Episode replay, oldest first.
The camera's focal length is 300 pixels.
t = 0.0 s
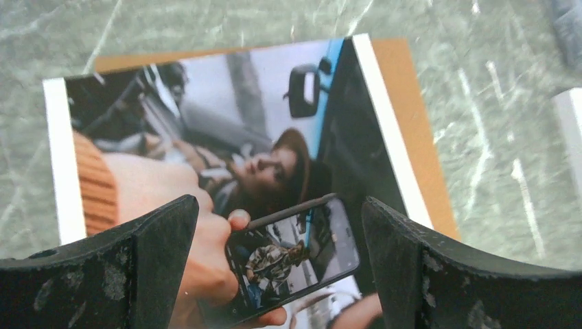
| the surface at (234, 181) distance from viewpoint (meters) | 0.255 |
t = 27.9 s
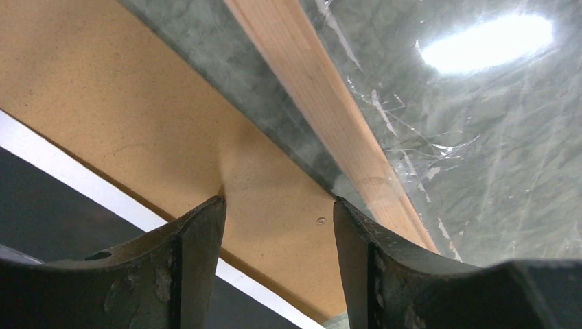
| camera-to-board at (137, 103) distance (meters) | 0.123 |
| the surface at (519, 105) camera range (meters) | 0.144 |
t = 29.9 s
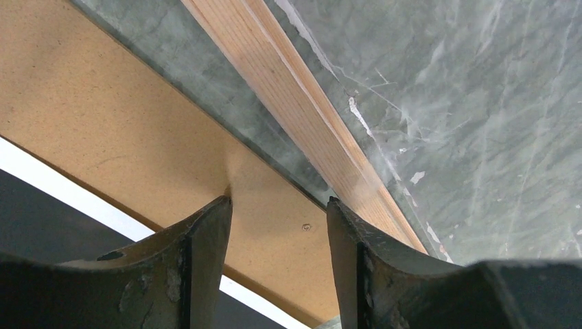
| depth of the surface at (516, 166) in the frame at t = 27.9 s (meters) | 0.166 |
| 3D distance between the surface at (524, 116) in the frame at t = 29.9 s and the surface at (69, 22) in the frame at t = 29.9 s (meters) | 0.203 |
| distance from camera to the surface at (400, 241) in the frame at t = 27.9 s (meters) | 0.089 |
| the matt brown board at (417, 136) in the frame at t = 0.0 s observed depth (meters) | 0.291 |
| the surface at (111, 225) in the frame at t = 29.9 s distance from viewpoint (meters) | 0.155 |
